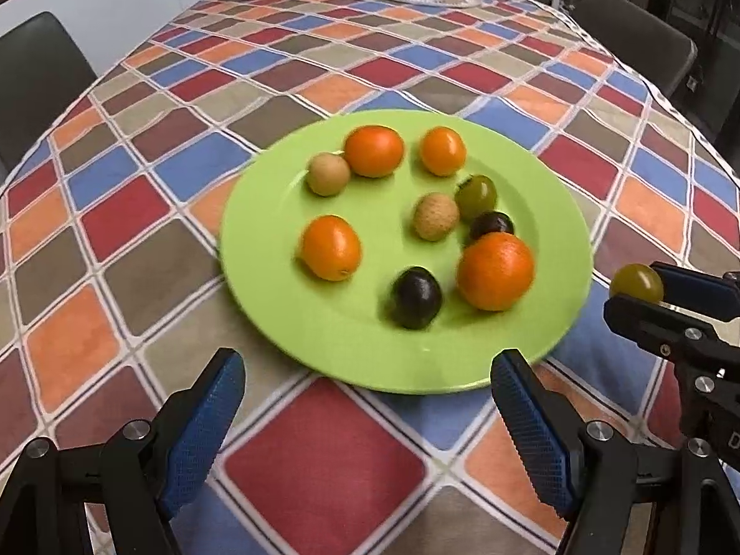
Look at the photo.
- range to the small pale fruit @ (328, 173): 23.4 cm.
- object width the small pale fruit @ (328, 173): 2.7 cm.
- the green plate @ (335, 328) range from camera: 17.7 cm.
